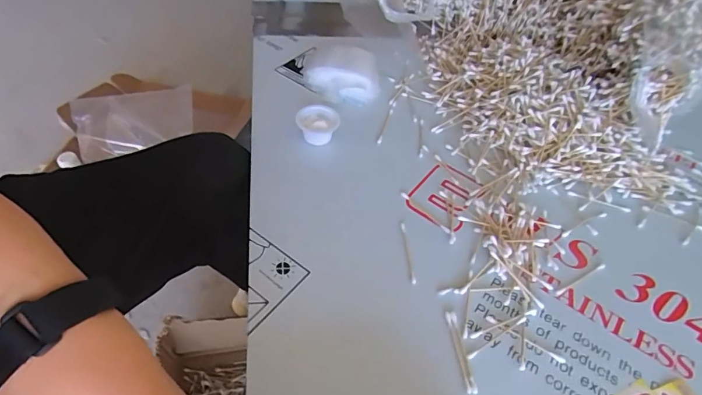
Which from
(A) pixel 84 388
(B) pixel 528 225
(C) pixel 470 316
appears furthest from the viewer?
(B) pixel 528 225

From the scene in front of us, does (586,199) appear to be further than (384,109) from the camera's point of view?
No

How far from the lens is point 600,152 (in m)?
0.531

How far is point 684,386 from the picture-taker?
0.381m

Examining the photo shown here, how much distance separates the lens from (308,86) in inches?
24.06

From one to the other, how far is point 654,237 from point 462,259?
23.4cm

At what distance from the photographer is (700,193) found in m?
0.535

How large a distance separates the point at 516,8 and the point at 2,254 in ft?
2.364

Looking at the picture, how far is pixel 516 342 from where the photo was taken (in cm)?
39.5

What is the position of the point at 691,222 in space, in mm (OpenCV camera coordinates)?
(402, 29, 506)

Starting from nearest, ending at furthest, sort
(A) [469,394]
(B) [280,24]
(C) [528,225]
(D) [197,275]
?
(A) [469,394], (C) [528,225], (B) [280,24], (D) [197,275]

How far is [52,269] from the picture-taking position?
0.232m

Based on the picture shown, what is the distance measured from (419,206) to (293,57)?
1.092ft

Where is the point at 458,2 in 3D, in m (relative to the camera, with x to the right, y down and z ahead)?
(0.168, -0.305, 0.670)

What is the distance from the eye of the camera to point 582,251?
0.469 m

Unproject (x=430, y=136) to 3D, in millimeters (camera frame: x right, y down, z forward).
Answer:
(105, -81, 567)

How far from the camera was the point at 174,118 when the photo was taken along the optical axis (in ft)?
3.442

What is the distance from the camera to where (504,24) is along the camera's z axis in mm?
679

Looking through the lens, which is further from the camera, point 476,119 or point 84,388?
point 476,119

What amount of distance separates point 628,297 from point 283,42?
0.576m

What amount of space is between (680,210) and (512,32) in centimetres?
35.6

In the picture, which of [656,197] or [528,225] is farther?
[656,197]

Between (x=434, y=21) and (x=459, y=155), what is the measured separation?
0.300 metres
